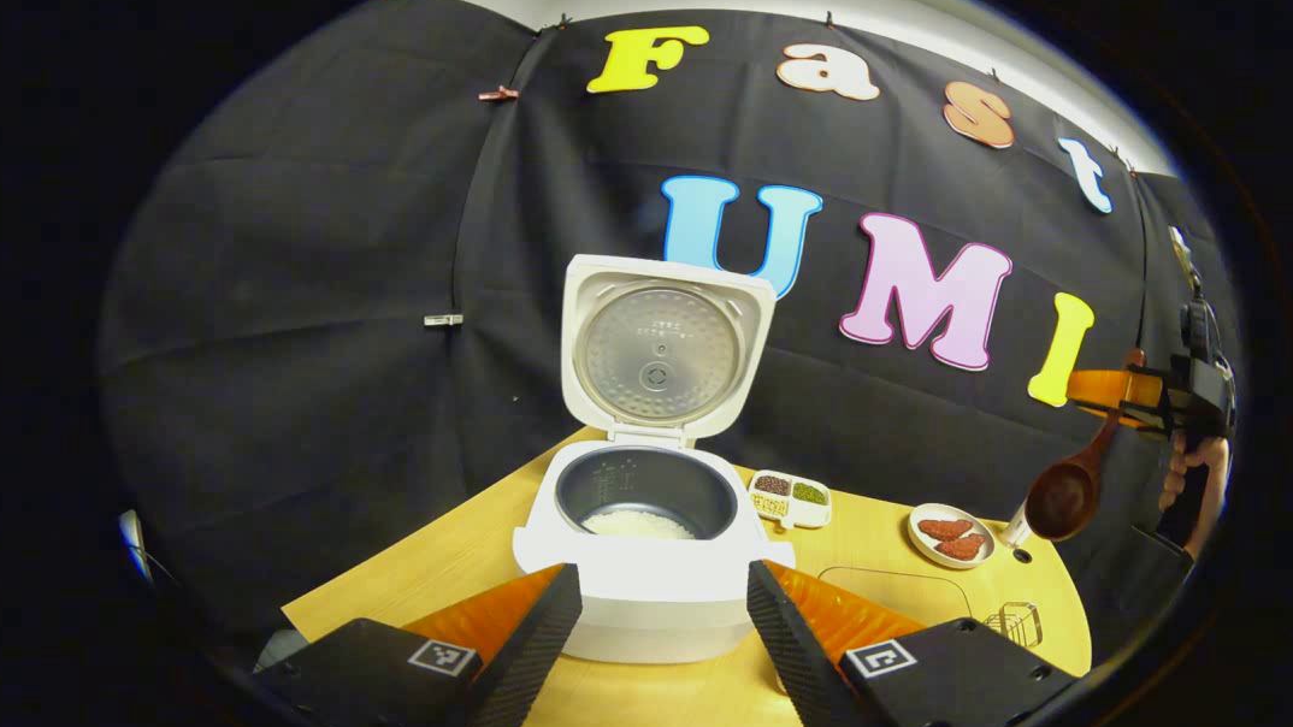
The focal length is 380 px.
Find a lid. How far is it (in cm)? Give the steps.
Location: (665, 321)
Edge pixels: (561, 337), (757, 360)
Size in the image = √((757 − 561)² + (360 − 337)²) = 197 px
Physical size ≈ 24.0 cm
Depth = focal length × physical size / size in the image = 380 × 24.0 / 197 = 46.3 cm
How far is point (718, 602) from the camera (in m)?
0.238
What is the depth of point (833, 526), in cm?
59.2
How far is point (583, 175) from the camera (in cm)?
74.4
